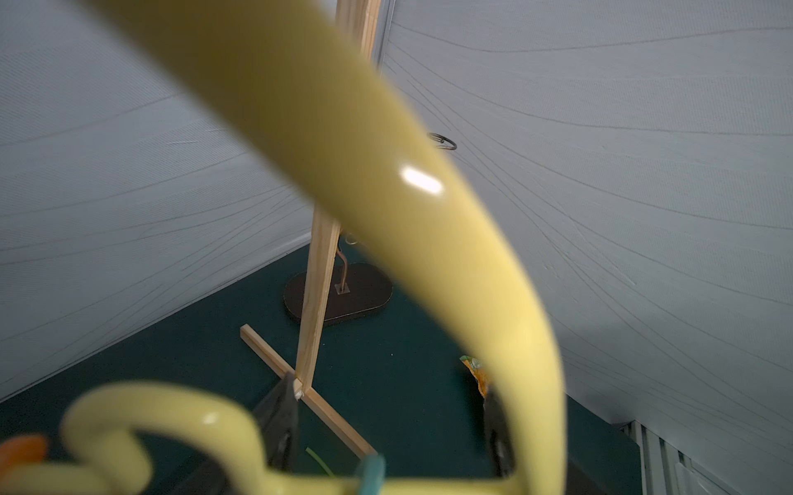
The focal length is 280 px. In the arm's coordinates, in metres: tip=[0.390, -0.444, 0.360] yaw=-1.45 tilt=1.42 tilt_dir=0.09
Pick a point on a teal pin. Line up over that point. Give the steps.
Teal pin: pixel (370, 472)
Going straight down, the gripper lands at: (393, 396)
Gap right in the image ≈ -0.009 m
Gap up in the image ≈ -0.027 m
Image right, in the arm's axes = (cos(yaw), sin(yaw)) = (cos(-1.45), sin(-1.45)) = (0.121, -0.993)
Image up, in the arm's axes = (-sin(yaw), cos(yaw)) = (0.993, 0.121)
Move = gap right × image right + gap up × image up = -0.009 × (0.121, -0.993) + (-0.027) × (0.993, 0.121) = (-0.028, 0.006) m
Target = tip + move = (0.390, -0.444) + (-0.028, 0.006) = (0.362, -0.438) m
Length of the move = √((-0.028)² + 0.006²) = 0.029 m
Lined up before the move (within 0.02 m)? 0.029 ≥ 0.02, so no
